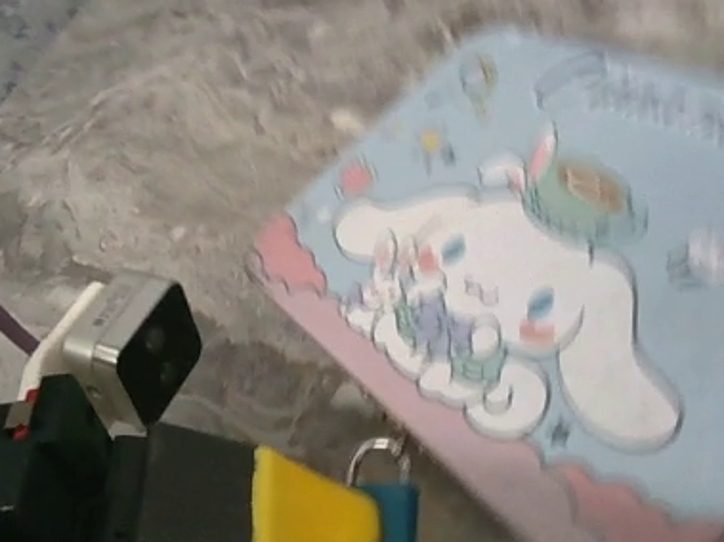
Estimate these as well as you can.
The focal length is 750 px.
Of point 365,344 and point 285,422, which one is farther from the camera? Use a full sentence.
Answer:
Between point 285,422 and point 365,344, the greater distance from the camera belongs to point 285,422.
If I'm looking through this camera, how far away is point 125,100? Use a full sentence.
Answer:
The distance between the camera and point 125,100 comes out to 563 millimeters.
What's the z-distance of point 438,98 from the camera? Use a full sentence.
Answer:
Point 438,98 appears at a camera distance of 261 millimeters.
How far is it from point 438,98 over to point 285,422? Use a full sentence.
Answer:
distance from point 438,98 to point 285,422 is roughly 141 millimeters
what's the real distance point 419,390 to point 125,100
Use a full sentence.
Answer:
Between point 419,390 and point 125,100, the distance is 449 millimeters.
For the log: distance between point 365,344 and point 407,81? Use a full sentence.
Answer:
Point 365,344 and point 407,81 sit about 238 millimeters from each other.
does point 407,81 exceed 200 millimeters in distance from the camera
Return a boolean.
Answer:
true
